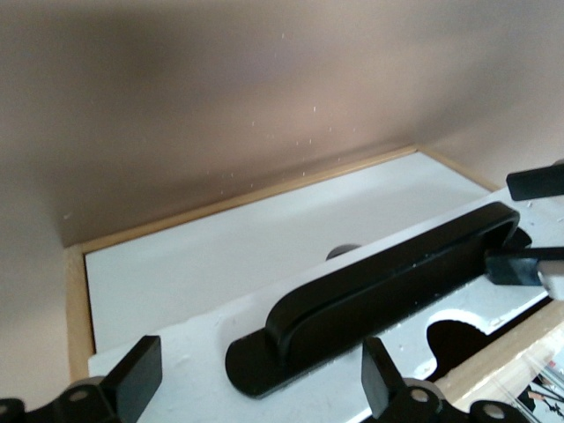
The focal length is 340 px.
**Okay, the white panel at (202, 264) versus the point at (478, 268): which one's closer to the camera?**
It's the point at (478, 268).

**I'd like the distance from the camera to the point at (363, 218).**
11.3 inches or so.

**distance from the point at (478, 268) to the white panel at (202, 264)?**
About 7.0 inches.

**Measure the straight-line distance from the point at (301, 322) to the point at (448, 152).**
My estimate is 14.1 inches.

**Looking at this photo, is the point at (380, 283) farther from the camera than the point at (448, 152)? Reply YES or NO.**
NO

